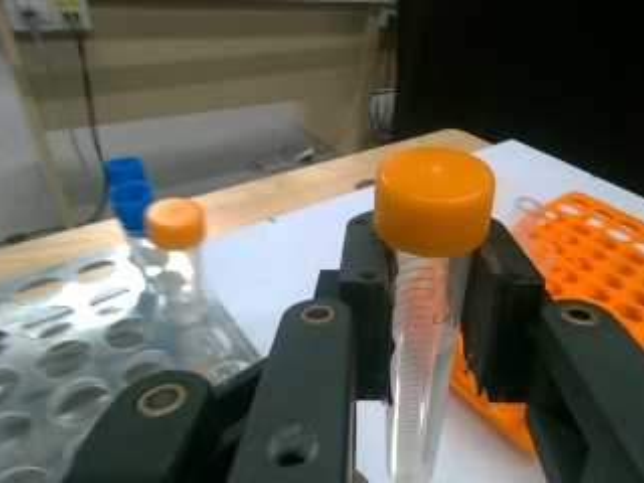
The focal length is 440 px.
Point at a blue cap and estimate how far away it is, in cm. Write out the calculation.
Location: (131, 196)
Edge pixels: (131, 182), (131, 234)
Span in pixels = 234 - 182 = 52 px
Actual span: about 2.1 cm
Depth = focal length * actual span / span in pixels = 440 * 2.1 / 52 = 17.8 cm
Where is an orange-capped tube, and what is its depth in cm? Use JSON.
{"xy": [433, 180], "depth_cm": 8.2}
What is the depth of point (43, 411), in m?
0.150
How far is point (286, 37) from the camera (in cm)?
156.1
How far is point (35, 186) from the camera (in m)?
1.627
